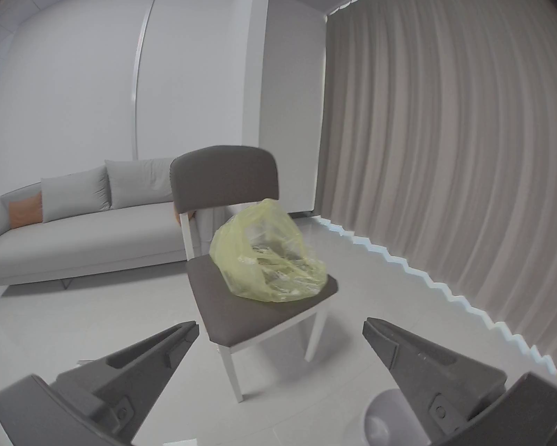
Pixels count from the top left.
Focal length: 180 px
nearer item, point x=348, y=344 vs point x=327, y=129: point x=348, y=344
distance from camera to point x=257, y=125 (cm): 108
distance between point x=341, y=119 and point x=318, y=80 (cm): 64
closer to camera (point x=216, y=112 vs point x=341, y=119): point x=216, y=112
